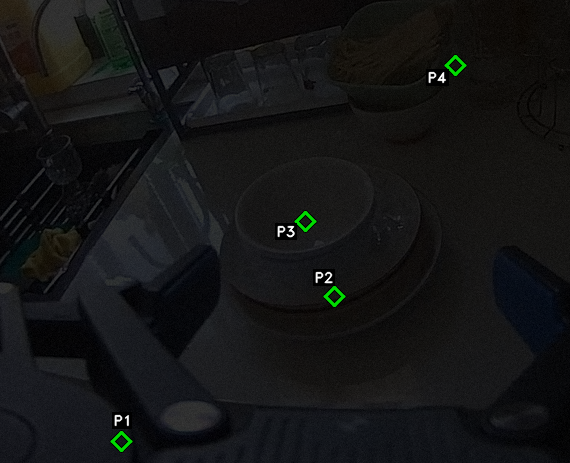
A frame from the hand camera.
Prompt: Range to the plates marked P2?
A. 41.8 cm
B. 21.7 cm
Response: A

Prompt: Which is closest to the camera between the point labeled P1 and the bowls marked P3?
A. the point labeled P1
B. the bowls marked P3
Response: A

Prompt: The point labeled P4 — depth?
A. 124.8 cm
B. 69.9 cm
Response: B

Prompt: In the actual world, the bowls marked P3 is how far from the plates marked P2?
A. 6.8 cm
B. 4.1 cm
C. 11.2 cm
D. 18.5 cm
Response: C

